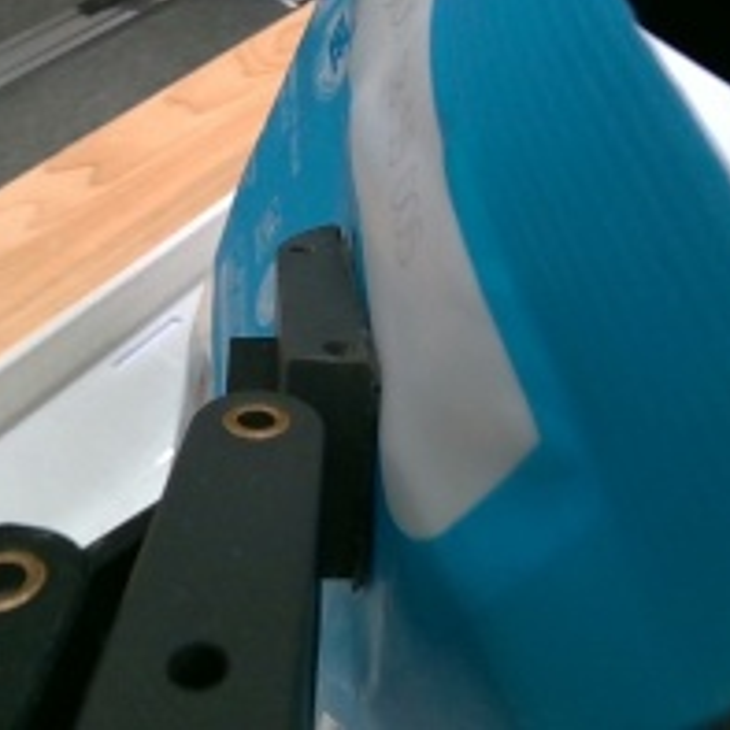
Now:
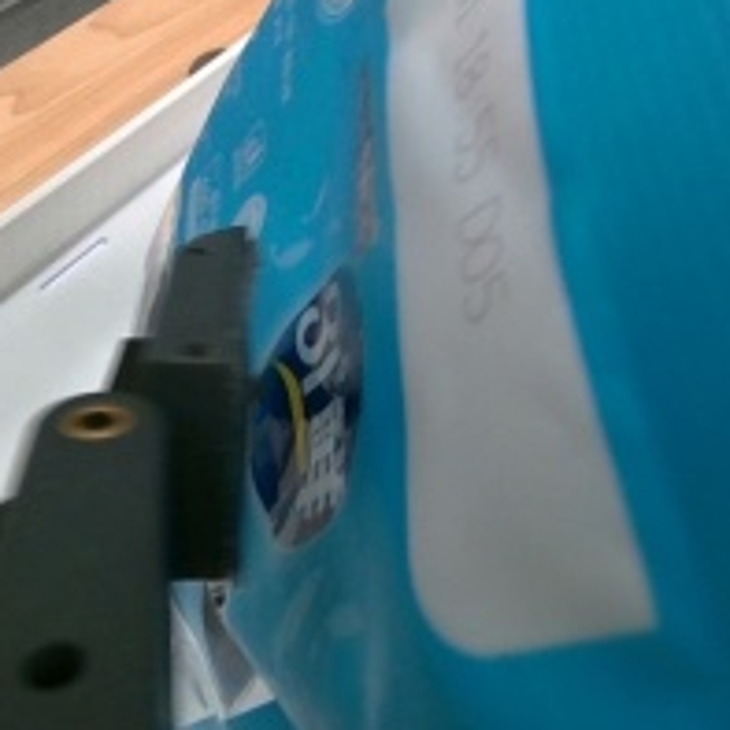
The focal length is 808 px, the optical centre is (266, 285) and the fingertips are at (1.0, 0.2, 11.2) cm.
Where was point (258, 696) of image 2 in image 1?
out of view
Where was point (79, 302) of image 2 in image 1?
[149, 377]
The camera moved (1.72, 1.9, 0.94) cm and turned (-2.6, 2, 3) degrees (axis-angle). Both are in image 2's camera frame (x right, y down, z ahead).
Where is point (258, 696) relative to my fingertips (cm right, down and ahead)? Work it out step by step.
Same point in image 1: out of view, so can't triangulate
Depth by eye: about 15.4 cm
Right of the camera = (x - centre x) * depth / focal length = (258 - 266) * 15.4 / 808 = -0.2 cm
Down from the camera = (y - centre y) * depth / focal length = (696 - 285) * 15.4 / 808 = 7.8 cm
Offset = (right, down, depth) - fingertips = (-0.2, 7.8, 15.4) - (1.0, 0.2, 11.2) = (-1.2, 7.6, 4.2) cm
Between the fingers? no
